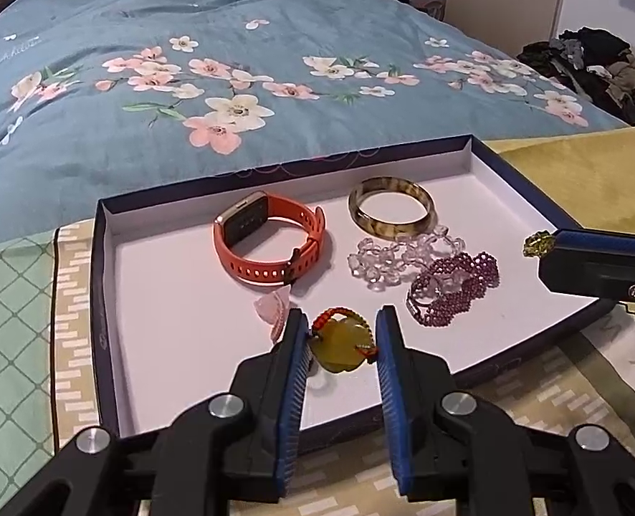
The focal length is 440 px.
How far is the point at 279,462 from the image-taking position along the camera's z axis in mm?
75

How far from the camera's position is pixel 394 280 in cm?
26.5

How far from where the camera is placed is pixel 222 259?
0.855 ft

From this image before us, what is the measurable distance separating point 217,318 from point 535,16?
2175mm

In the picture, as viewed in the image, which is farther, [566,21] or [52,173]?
[566,21]

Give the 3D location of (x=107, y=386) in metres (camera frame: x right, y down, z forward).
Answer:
(-0.094, 0.059, 0.176)

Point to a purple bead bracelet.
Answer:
(454,285)

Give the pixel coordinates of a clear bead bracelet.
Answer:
[393,256]

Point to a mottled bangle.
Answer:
(393, 206)

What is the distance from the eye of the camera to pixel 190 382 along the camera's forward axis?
210mm

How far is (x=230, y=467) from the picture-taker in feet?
0.239

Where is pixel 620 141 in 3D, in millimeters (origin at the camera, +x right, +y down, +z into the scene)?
(362, -130, 424)

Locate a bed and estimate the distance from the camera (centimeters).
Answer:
(192, 49), 77.5 centimeters

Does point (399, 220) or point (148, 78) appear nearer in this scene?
point (399, 220)

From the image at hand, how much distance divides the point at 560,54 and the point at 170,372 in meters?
1.768

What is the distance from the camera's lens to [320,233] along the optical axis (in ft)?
0.880

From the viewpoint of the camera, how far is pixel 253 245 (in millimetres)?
284

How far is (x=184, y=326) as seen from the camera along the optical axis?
234 mm

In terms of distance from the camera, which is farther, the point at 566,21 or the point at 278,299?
the point at 566,21

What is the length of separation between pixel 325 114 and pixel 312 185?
29.9cm

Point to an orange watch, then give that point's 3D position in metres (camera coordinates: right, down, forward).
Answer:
(267,242), at (-0.032, -0.010, 0.286)

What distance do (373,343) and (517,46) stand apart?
2301 millimetres

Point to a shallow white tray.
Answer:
(163, 321)
